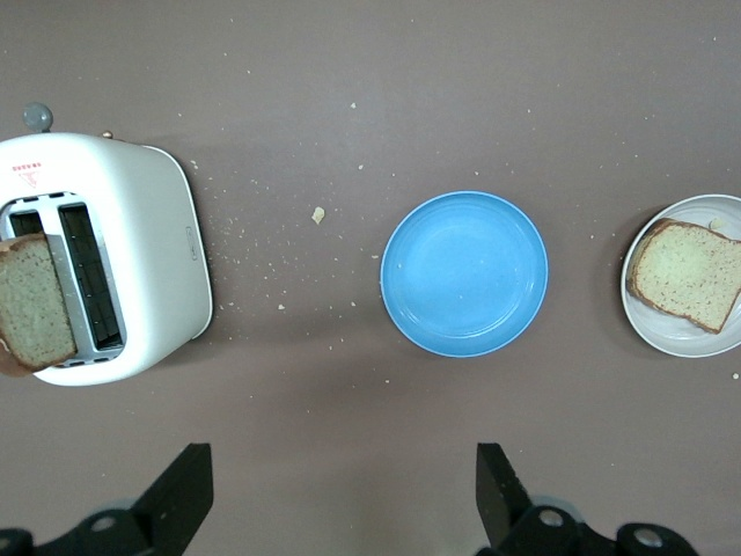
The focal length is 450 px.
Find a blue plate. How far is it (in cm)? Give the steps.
Position in the image: (466, 272)
Edge pixels: (380, 274), (548, 274)
Size in pixels = 548 - 380 = 168 px
Physical size ≈ 20.0 cm
Depth = focal length × physical size / size in pixels = 450 × 20.0 / 168 = 53.6 cm
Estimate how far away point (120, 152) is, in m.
0.40
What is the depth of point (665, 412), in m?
0.59
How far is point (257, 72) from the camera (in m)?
0.51
